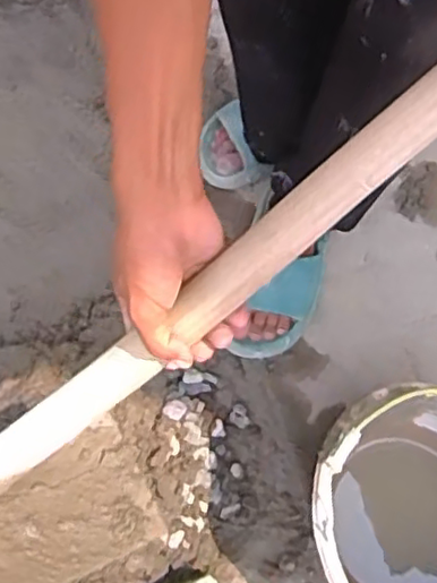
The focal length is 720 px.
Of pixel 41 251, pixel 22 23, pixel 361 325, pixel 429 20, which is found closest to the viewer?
pixel 429 20

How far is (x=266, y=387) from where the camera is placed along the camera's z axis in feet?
3.433

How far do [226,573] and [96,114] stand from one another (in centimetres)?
82.1

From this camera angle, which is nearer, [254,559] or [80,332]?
[254,559]

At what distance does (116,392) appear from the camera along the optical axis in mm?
552

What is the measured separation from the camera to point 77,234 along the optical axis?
124.7 cm

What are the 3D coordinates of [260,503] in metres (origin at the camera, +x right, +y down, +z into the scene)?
(0.059, 0.295, 1.019)

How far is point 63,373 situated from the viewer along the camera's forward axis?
1.019 metres

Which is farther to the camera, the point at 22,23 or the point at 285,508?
the point at 22,23

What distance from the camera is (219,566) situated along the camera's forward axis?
97.3 centimetres

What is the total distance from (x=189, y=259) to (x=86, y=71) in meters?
0.973

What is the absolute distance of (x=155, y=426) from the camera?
976 mm

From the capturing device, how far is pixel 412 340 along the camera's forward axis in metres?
1.064

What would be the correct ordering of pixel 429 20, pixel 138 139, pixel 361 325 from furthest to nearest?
pixel 361 325 > pixel 429 20 > pixel 138 139

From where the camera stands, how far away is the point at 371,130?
1.470 feet

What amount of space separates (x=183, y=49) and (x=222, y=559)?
2.470 feet

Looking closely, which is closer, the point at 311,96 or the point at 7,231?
the point at 311,96

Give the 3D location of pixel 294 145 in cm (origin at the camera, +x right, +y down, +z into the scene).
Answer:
(9.8, -18.7, 91.1)

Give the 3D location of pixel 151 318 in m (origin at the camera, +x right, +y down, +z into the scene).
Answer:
(-0.044, 0.018, 0.476)

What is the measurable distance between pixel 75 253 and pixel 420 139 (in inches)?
34.62

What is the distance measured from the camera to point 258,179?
1.107 meters

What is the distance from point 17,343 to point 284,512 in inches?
19.61

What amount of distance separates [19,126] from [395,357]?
2.605 feet
